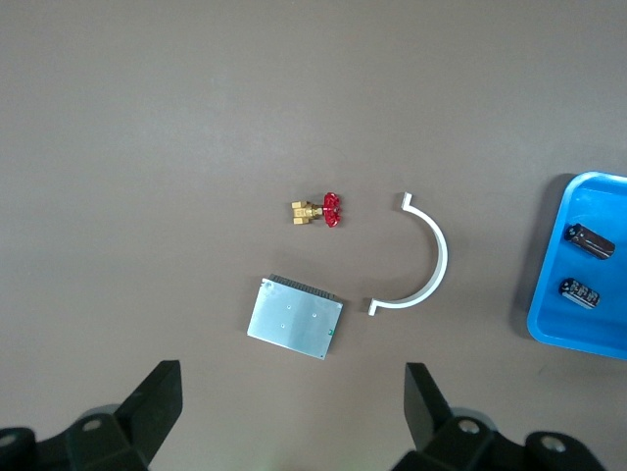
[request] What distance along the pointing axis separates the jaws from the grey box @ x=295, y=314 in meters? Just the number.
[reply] 0.422
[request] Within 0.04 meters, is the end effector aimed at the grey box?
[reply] no
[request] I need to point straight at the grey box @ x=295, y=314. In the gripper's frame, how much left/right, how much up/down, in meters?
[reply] 0.024 to the left; 0.092 down
